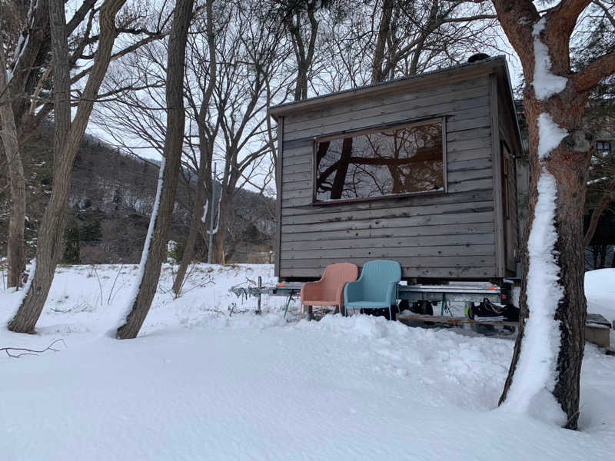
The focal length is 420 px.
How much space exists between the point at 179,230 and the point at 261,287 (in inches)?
596

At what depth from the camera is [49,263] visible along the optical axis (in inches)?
167

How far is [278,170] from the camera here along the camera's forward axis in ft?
20.4

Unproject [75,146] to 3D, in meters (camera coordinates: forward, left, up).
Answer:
(4.36, 2.39, 0.87)

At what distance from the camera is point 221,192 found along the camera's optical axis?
62.2 ft

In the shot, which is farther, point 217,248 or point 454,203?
point 217,248

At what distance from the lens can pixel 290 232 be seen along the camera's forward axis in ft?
19.6

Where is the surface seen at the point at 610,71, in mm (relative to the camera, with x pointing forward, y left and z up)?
(2221, -1589, 834)

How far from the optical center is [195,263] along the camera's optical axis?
524 inches

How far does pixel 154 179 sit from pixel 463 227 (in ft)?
49.7

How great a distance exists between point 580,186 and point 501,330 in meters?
2.87

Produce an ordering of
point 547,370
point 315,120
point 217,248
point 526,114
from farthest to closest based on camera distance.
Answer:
point 217,248
point 315,120
point 526,114
point 547,370

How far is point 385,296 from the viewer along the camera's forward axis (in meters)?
5.07

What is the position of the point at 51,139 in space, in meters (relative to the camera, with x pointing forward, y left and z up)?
(11.59, 7.03, 2.50)

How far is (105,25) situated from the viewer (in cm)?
432

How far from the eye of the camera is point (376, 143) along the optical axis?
18.7ft

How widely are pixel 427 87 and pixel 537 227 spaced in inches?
138

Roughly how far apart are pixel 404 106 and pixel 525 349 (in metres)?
3.91

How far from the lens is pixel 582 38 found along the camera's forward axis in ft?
21.6

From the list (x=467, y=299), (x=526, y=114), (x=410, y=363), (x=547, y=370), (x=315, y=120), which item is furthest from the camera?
(x=315, y=120)

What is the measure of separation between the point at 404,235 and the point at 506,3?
9.87 feet

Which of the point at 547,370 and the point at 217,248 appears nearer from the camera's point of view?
the point at 547,370

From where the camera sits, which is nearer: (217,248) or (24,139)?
(24,139)
